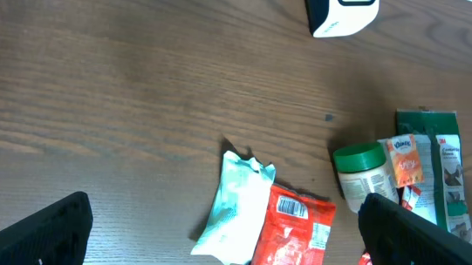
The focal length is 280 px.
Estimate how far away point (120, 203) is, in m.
0.33
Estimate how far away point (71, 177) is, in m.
0.32
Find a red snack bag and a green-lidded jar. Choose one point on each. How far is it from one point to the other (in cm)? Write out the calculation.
Red snack bag: at (299, 216), depth: about 36.3 cm
Green-lidded jar: at (361, 165), depth: about 37.1 cm
Gap in the image plane: about 10.6 cm
Depth gap = 37.1 - 36.3 = 0.8 cm
Straight-line distance = sqrt(gap in the image plane^2 + depth gap^2) = sqrt(10.6^2 + 0.8^2) = 10.6 cm
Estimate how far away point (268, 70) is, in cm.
41.0
